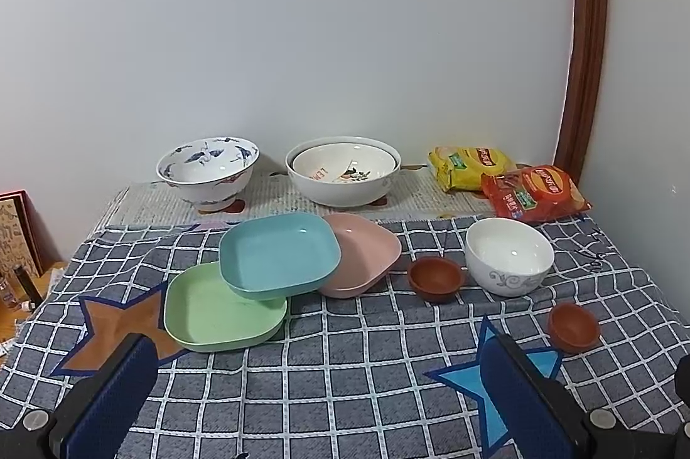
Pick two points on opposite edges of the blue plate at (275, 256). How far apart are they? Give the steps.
Physical span ~ 14.6 cm
Opposite edges: (220, 265), (339, 247)
Span in pixels = sqrt((339 - 220)**2 + (265 - 247)**2) = 120 px
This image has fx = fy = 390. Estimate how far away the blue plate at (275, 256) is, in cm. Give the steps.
Distance = focal length * physical span / span in pixels = 390 * 14.6 / 120 = 47.5 cm
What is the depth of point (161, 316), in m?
0.439
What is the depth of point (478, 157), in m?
0.689
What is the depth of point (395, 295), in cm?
47.0
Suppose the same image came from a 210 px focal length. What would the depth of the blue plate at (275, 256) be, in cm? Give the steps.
Distance = focal length * physical span / span in pixels = 210 * 14.6 / 120 = 25.6 cm
